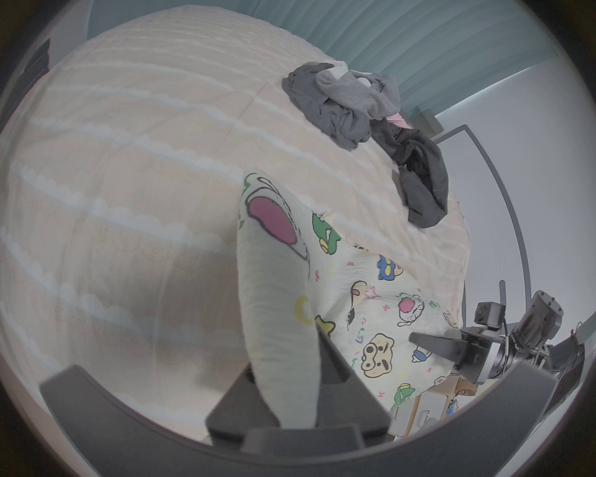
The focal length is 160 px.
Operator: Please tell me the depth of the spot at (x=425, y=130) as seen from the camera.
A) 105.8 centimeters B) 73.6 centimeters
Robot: A
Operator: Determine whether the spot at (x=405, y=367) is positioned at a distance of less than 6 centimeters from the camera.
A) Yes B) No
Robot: B
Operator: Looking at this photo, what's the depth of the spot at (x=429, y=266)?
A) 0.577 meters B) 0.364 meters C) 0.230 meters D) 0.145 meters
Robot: B
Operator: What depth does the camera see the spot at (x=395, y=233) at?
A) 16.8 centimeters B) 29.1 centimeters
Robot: B
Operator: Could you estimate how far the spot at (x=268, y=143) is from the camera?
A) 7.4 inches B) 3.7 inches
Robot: A
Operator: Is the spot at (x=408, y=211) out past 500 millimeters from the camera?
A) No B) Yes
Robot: A
